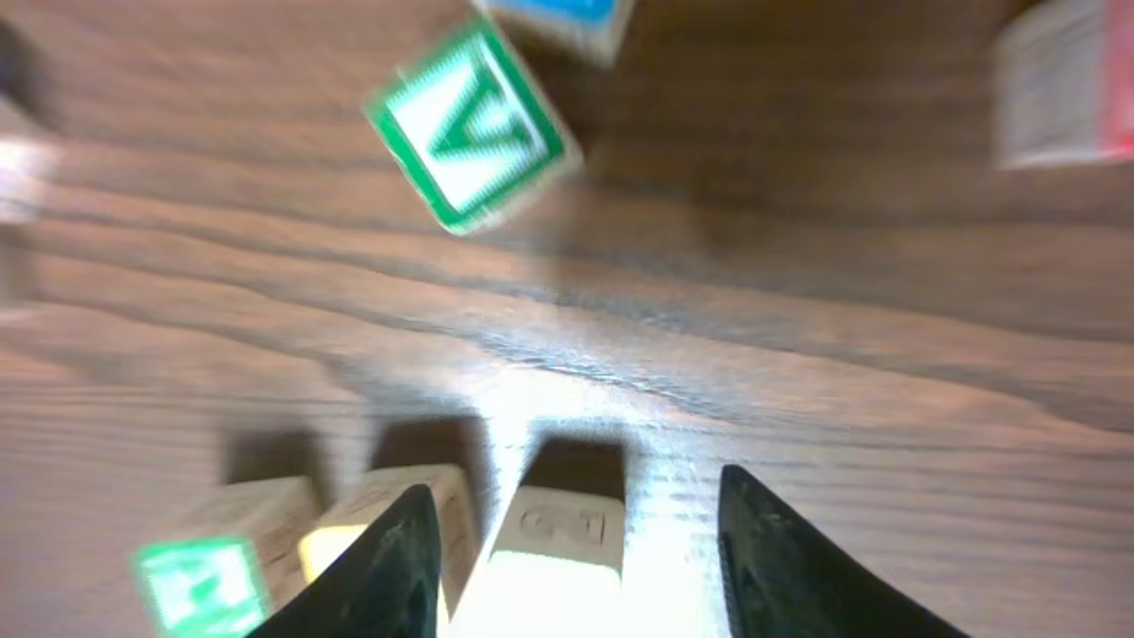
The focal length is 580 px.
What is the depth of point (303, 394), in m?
0.16
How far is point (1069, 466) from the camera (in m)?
0.14
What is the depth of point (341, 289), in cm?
15.2
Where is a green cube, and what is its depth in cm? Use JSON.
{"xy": [470, 126], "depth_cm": 10.9}
